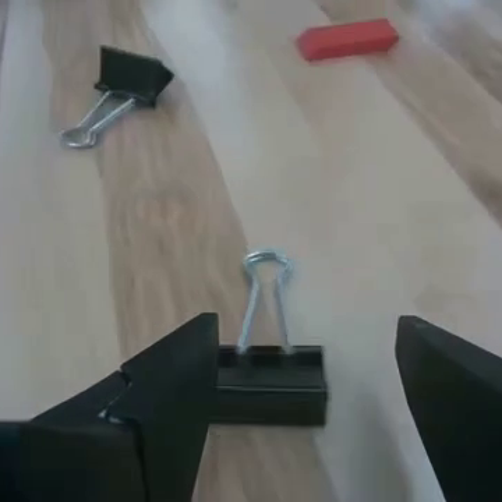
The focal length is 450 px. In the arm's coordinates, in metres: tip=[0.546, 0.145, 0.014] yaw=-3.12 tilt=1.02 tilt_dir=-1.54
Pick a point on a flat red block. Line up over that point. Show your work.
Flat red block: at (346, 41)
Where the gripper would land: (306, 363)
Gap right in the image ~ 0.030 m
Gap up in the image ~ 0.175 m
Image right, in the arm's axes = (cos(yaw), sin(yaw)) = (cos(-3.12), sin(-3.12)) = (-1.000, -0.022)
Image up, in the arm's axes = (-sin(yaw), cos(yaw)) = (0.022, -1.000)
Move = gap right * image right + gap up * image up = 0.030 * (-1.000, -0.022) + 0.175 * (0.022, -1.000) = (-0.026, -0.176) m
New position = tip + move = (0.546, 0.145) + (-0.026, -0.176) = (0.520, -0.031) m
Length of the move = sqrt((-0.026)**2 + (-0.176)**2) = 0.178 m
Lined up before moving (within 0.02 m)? 0.178 >= 0.02, so no
